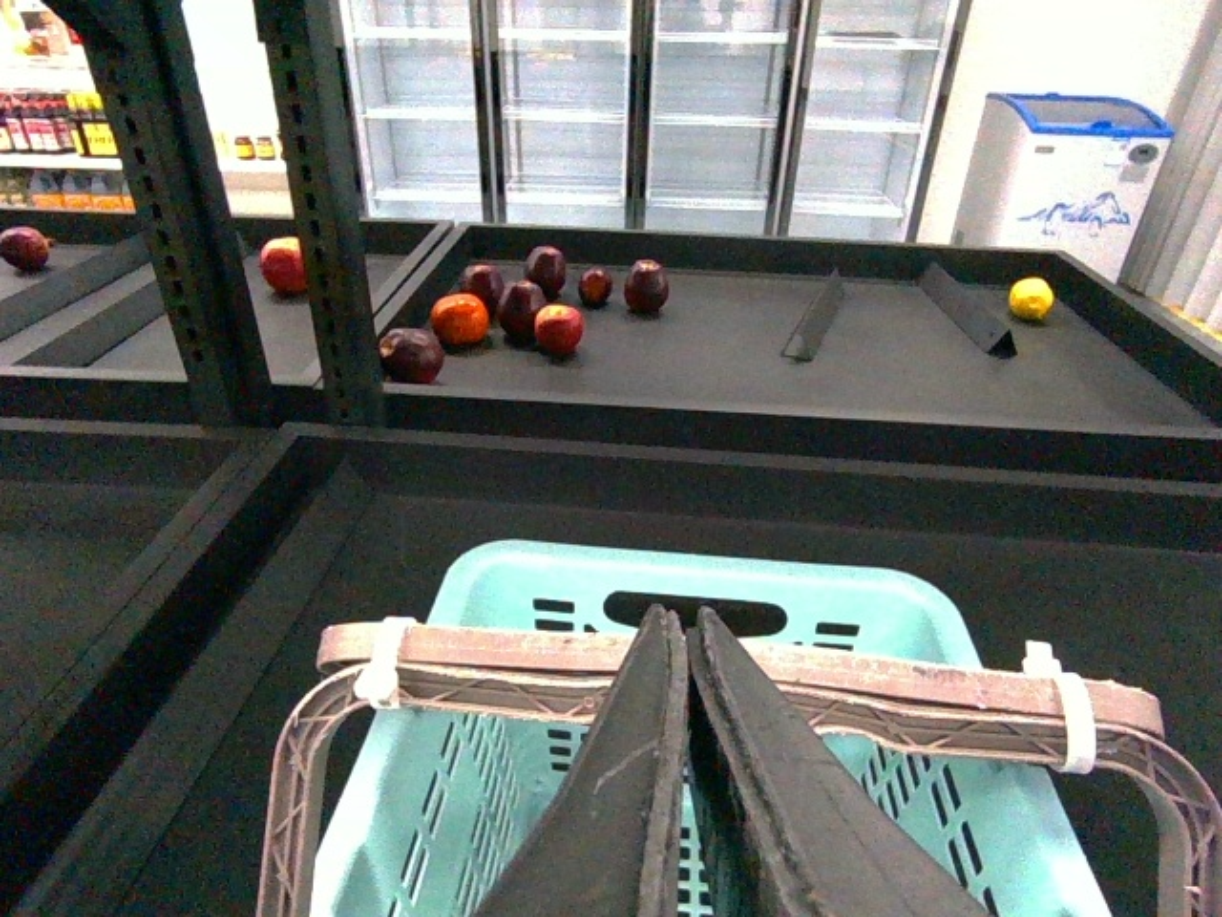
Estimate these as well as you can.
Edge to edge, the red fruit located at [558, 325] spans 7.2 cm.
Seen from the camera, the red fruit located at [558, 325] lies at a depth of 114.1 cm.
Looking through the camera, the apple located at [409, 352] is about 101.1 cm away.
